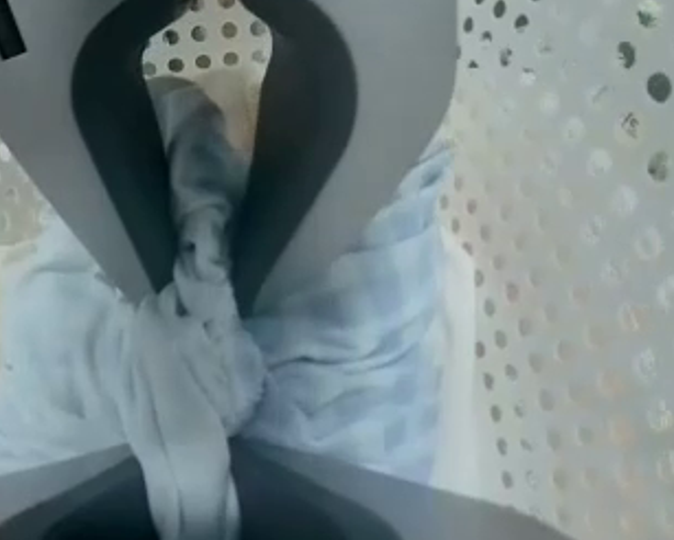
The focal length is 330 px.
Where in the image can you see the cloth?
(178,477)

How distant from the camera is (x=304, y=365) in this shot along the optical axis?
11.8cm

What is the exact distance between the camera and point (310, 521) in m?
0.07

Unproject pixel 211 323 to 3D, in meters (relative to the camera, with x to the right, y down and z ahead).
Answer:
(-0.038, 0.017, 0.096)

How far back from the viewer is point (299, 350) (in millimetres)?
118

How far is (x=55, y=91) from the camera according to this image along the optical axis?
39 mm

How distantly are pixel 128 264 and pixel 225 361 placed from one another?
4.3 centimetres

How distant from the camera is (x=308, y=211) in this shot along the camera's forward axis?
0.07 m

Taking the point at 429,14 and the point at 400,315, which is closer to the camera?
the point at 429,14

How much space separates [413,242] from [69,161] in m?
0.13

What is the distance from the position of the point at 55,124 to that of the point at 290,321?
96 mm

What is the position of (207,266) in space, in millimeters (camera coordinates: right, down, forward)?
(-40, -1, 98)

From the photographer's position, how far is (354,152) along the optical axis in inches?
2.63

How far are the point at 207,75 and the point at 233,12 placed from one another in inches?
1.35

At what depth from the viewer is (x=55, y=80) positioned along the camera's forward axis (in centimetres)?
3.8

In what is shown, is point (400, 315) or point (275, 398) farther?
point (400, 315)

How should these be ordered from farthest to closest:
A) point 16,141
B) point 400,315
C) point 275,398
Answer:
point 400,315 > point 275,398 > point 16,141

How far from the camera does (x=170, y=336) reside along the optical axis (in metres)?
0.09
